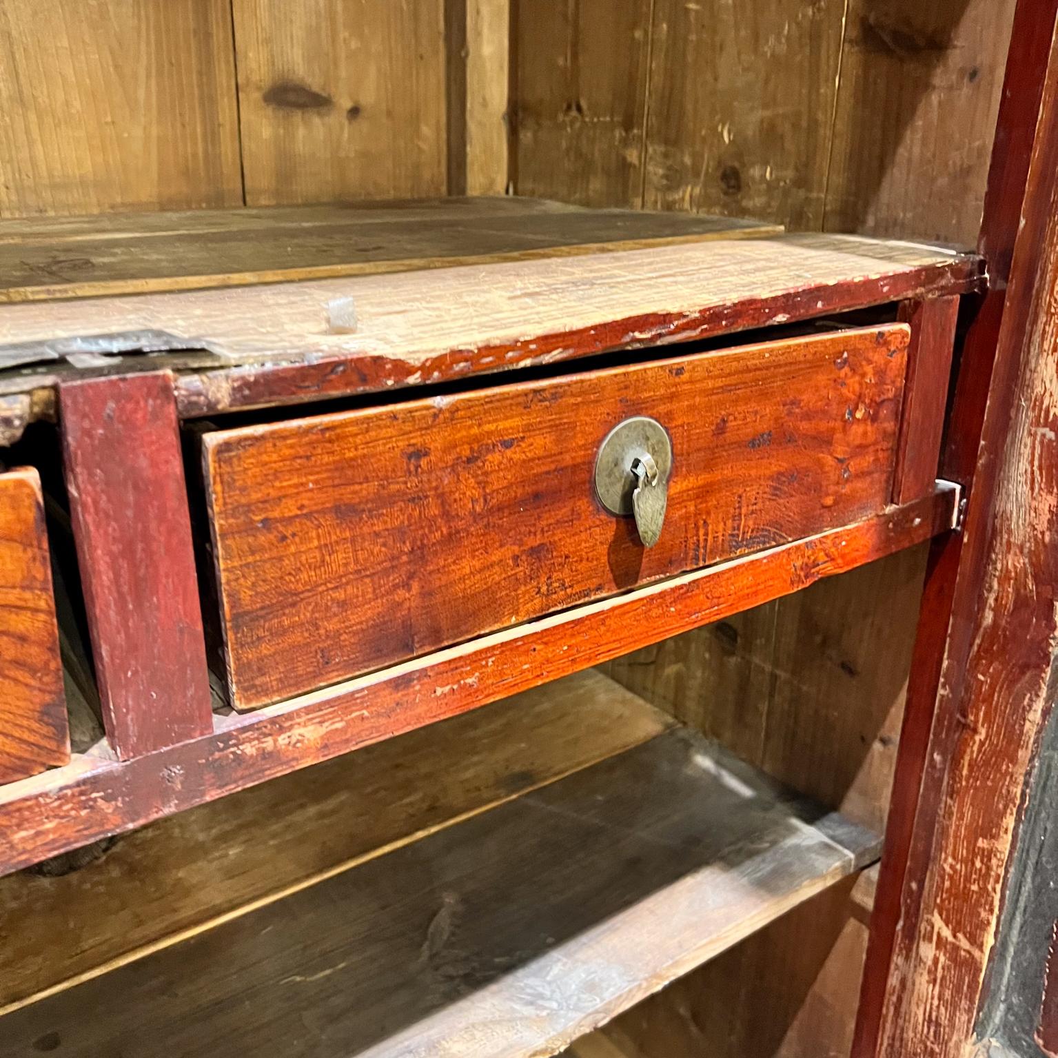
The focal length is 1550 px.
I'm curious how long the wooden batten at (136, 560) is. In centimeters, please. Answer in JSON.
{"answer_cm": 16.7}
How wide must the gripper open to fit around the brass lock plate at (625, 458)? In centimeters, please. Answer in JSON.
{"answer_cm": 5.4}
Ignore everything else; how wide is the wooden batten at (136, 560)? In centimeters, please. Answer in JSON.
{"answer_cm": 5.0}
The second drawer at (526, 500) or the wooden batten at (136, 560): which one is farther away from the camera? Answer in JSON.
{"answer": "second drawer"}
